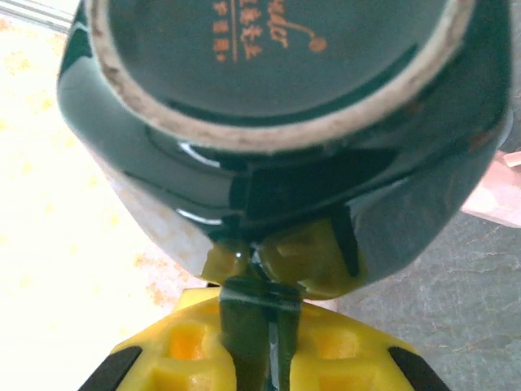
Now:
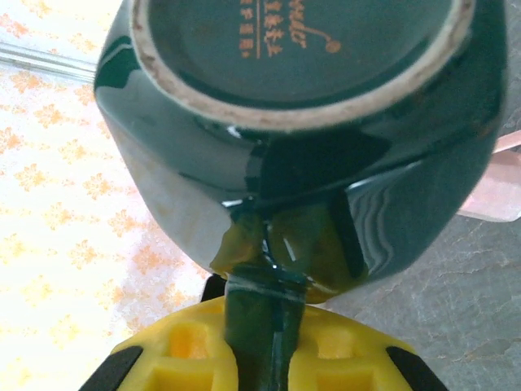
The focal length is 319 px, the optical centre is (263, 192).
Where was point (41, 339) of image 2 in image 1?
[67, 294]
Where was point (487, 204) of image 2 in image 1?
[507, 210]
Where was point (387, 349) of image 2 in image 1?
on the gripper
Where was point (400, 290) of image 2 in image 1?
[408, 281]
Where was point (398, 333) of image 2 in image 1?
[402, 321]
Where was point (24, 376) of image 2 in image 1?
[52, 325]
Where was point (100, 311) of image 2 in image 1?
[121, 274]
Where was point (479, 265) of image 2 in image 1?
[491, 265]
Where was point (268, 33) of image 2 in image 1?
moved
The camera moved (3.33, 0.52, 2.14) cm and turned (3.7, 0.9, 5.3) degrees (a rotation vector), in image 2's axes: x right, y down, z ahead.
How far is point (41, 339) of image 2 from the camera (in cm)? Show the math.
In image 1: (67, 294)
Lens distortion: small
Corrected for the turn = (67, 294) rotated by (-3.7, -0.9, -5.3) degrees = (67, 337)
Disparity in x = 67 - 41 = 26 px
Pixels from centre = 67 - 263 = -196 px
Depth = (focal length * move right - pixels from centre * move ahead) / disparity = (319 * 3.33 - (-196) * 2.14) / 26 = (1062.27 - (-419.44)) / 26 = 1481.71 / 26 = 57.0 cm
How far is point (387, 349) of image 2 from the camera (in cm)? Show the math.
In image 1: it moves with the camera, so can't triangulate
Depth by eye ~ 6.2 cm
